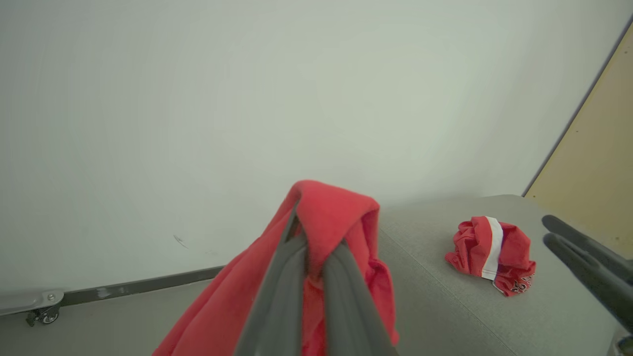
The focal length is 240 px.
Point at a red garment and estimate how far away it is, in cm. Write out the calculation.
Location: (491, 255)
Edge pixels: (483, 277), (511, 224)
Size in the image = sqrt((511 - 483)^2 + (277 - 224)^2) = 60 px
True size ≈ 13.1 cm
Depth = focal length * true size / size in the image = 240 * 13.1 / 60 = 52.4 cm
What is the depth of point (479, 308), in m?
0.490
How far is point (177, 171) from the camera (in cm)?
62.1
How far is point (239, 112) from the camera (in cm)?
62.1
